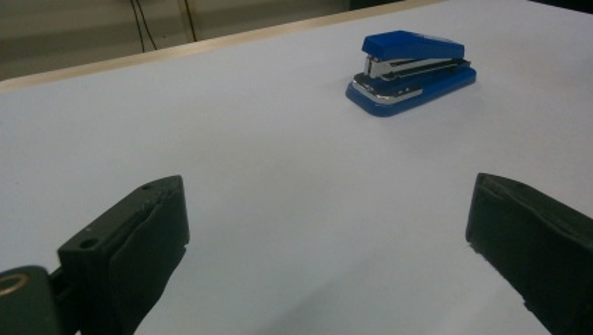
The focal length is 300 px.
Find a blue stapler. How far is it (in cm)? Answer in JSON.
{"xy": [417, 66], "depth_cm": 27.8}
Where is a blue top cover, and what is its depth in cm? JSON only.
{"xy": [400, 45], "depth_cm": 24.8}
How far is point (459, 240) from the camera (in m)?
0.173
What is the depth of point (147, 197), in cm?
7.6
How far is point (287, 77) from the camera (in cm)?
32.4
